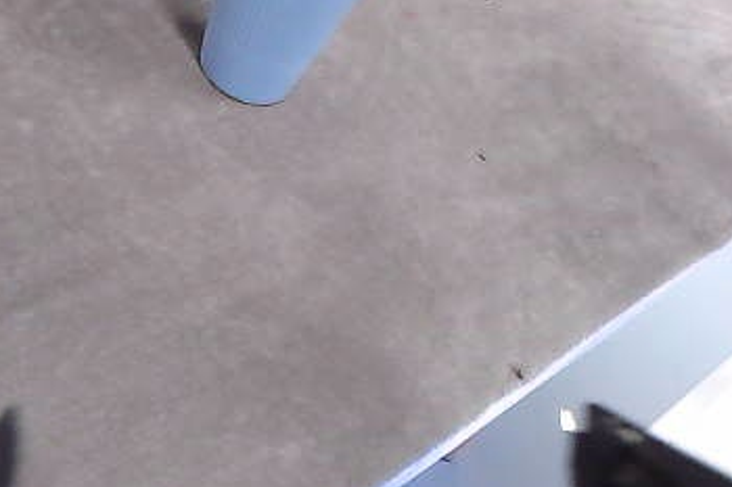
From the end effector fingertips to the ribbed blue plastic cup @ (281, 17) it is 38.2 cm.
